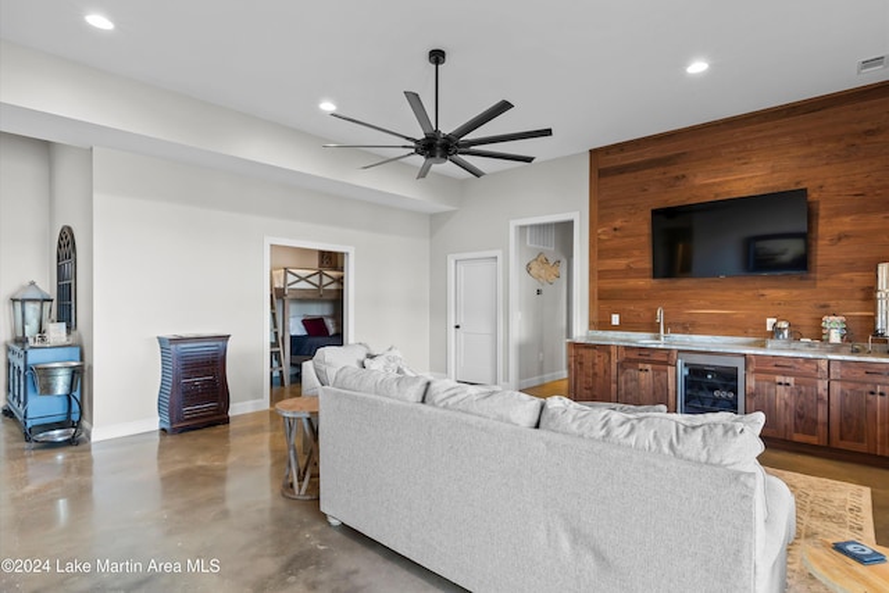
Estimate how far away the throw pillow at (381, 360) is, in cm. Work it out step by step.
Endpoints: (364, 359), (404, 365)
Real span ≈ 33.5 cm
Span in pixels = √((404 − 364)² + (365 − 359)²) = 40 px
Focal length ≈ 460 px
Distance = focal length × real span ÷ span in pixels = 460 × 33.5 ÷ 40 = 385.2 cm
